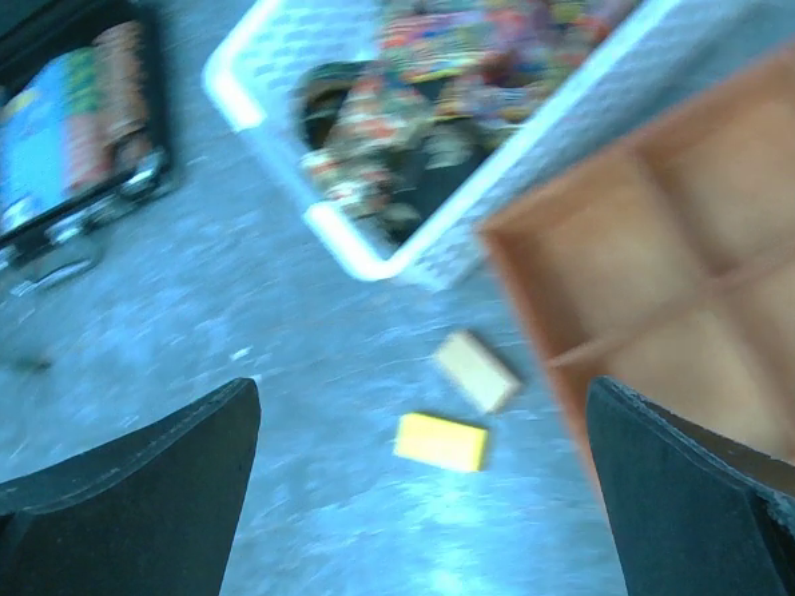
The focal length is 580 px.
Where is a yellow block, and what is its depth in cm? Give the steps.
Pixel: (436, 441)
Endpoints: (398, 432), (483, 453)
Apparent span = √((483 − 398)² + (453 − 432)²) = 88 px
Physical span ≈ 5.4 cm
Distance from the camera = focal length × physical span / apparent span = 580 × 5.4 / 88 = 35.6 cm
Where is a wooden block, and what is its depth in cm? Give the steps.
Pixel: (470, 366)
Endpoints: (445, 341), (506, 401)
Apparent span = √((506 − 445)² + (401 − 341)²) = 86 px
Physical span ≈ 5.1 cm
Distance from the camera = focal length × physical span / apparent span = 580 × 5.1 / 86 = 34.4 cm
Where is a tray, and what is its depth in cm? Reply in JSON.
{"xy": [747, 267], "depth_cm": 30.2}
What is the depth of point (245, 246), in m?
0.447
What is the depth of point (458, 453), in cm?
33.6
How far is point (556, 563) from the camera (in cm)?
31.5
